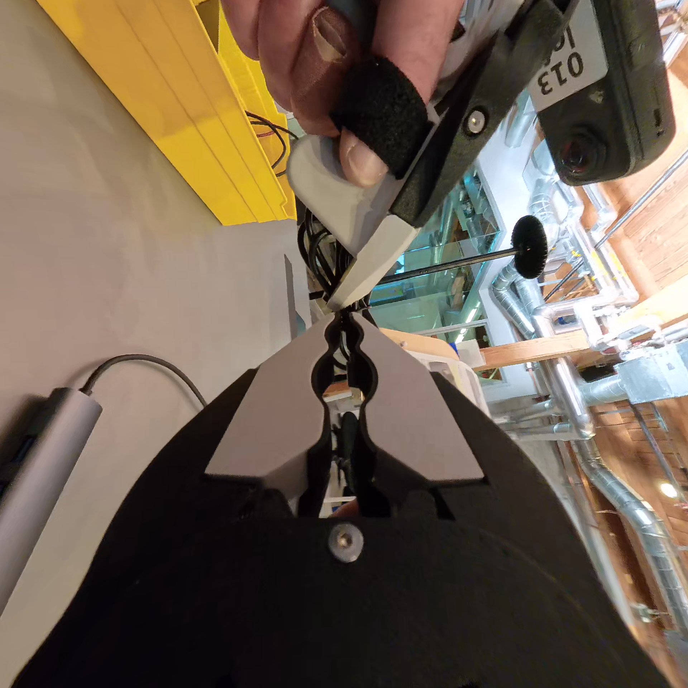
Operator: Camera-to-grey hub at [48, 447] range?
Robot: 0.142 metres
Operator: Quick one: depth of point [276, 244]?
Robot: 0.633 metres
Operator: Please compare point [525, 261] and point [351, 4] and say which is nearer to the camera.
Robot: point [351, 4]
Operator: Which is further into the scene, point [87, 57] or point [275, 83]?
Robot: point [87, 57]
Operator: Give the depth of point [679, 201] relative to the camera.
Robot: 2.384 metres
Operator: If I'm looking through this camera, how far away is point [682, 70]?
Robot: 1.966 metres
